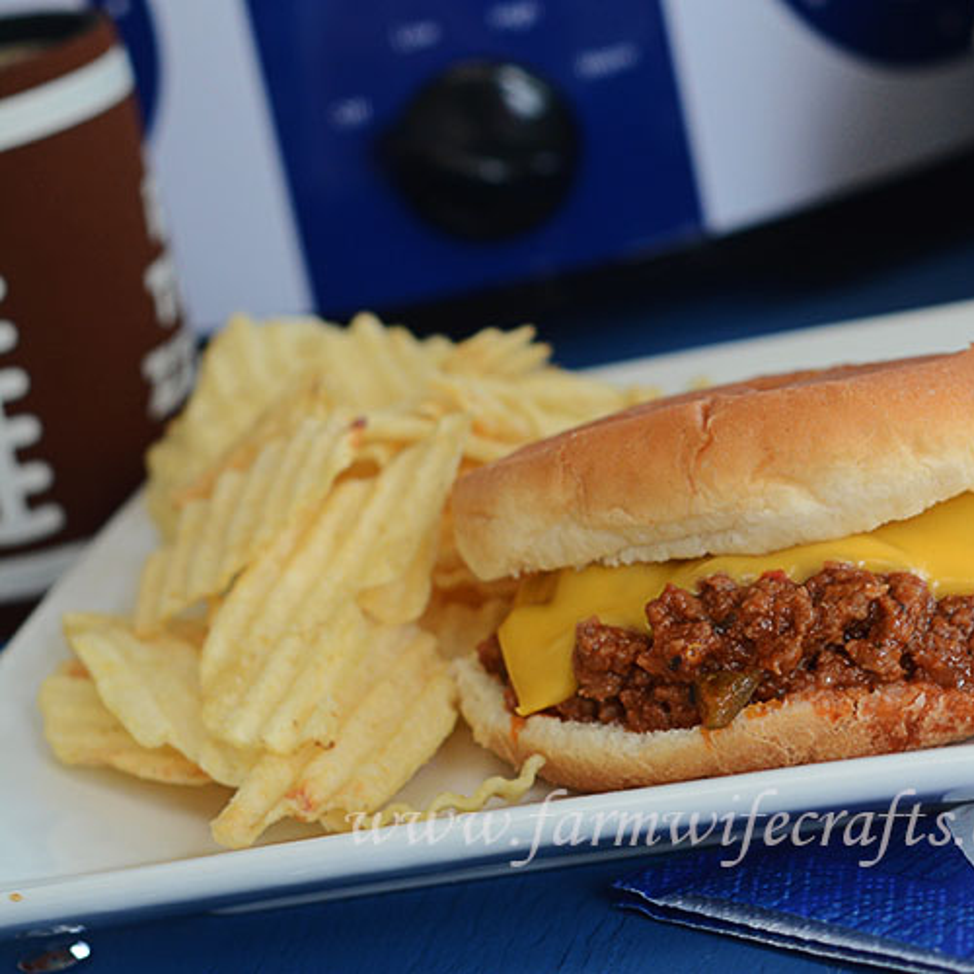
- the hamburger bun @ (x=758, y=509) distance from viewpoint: 379mm
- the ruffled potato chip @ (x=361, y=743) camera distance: 403mm
